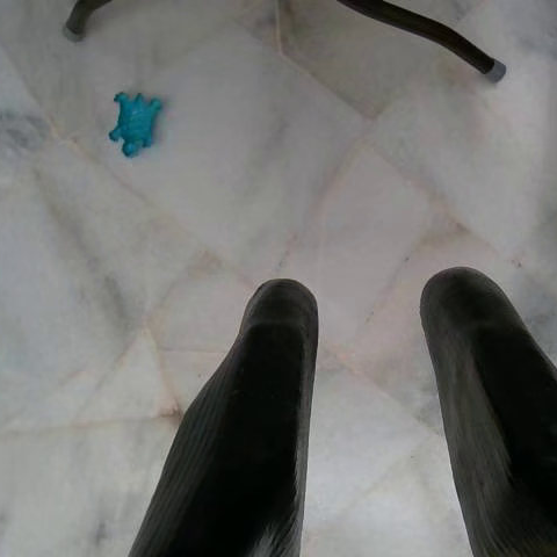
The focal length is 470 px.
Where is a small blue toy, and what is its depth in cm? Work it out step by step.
Position in the image: (136, 121)
Opposite edges: (129, 156), (140, 93)
Size in pixels = √((140 − 129)² + (156 − 93)²) = 64 px
Physical size ≈ 9.5 cm
Distance = focal length × physical size ÷ size in pixels = 470 × 9.5 ÷ 64 = 69.8 cm
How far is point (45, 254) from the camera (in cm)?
71.4
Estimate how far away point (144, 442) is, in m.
0.69
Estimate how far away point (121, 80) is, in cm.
70.5
